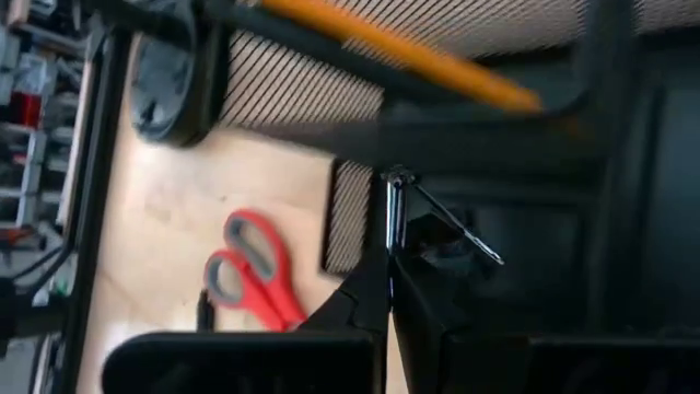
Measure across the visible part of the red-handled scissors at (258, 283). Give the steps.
Actual span ≈ 5.2 cm
Endpoints: (246, 309), (281, 238)
Span in pixels = sqrt((281 - 246)^2 + (309 - 238)^2) = 79 px
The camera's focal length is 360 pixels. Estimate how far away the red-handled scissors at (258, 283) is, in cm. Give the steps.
Depth = focal length * actual span / span in pixels = 360 * 5.2 / 79 = 23.7 cm
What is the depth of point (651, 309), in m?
0.11
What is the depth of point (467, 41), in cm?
16.1
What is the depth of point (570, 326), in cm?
12.5
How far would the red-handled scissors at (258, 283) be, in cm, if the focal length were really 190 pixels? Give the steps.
Depth = focal length * actual span / span in pixels = 190 * 5.2 / 79 = 12.5 cm
